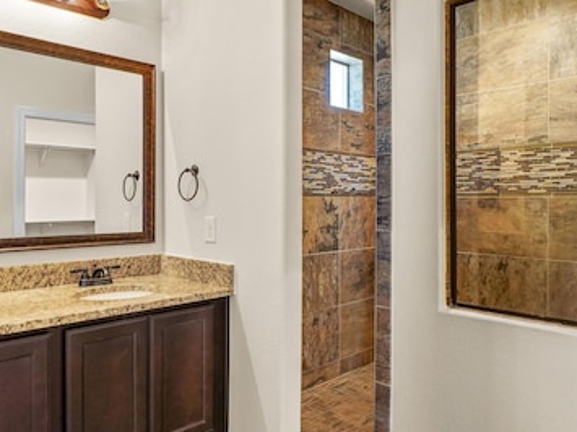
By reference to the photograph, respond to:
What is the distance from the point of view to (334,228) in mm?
3712

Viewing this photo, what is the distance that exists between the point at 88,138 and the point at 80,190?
0.86 ft

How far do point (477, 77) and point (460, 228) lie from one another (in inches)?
28.8

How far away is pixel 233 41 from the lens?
2.22 metres

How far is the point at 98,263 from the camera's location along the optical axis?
2.37 meters

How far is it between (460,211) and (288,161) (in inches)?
38.1

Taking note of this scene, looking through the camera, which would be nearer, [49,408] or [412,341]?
[49,408]

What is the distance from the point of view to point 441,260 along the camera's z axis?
2.54 metres

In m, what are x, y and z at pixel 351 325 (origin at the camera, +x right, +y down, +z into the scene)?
(0.48, 0.86, 3.94)

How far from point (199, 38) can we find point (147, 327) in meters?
1.41

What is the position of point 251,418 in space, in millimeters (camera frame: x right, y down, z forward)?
(-173, 899, 2206)

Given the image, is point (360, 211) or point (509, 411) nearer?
point (509, 411)

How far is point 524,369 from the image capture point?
89.3 inches

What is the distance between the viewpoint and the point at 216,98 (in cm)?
231

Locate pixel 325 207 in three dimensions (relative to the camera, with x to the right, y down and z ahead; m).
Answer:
(0.26, -0.07, 3.62)

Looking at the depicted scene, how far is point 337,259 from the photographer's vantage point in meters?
3.76

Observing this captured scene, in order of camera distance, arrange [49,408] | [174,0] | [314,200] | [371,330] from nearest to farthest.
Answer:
[49,408]
[174,0]
[314,200]
[371,330]

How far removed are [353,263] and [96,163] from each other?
2.21 meters

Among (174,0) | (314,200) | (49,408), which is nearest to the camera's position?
(49,408)

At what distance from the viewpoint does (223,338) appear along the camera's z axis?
2253 mm

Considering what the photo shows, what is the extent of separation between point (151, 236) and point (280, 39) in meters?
1.22

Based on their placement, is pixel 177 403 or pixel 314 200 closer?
pixel 177 403

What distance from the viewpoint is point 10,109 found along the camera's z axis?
2100 millimetres
